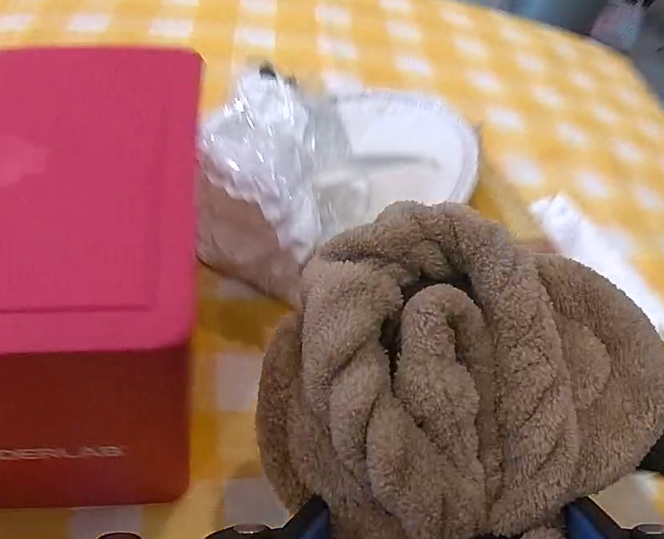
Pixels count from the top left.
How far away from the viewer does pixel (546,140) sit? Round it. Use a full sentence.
The distance between the lens and pixel (546,140) is 41 centimetres.

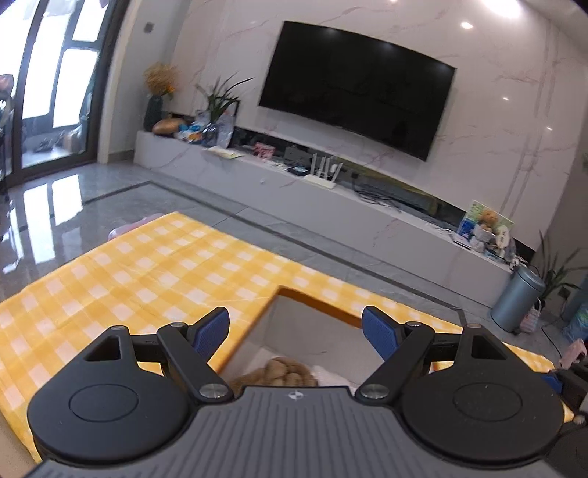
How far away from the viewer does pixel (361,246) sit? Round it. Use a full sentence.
The distance between the lens and pixel (361,246) is 171 centimetres.

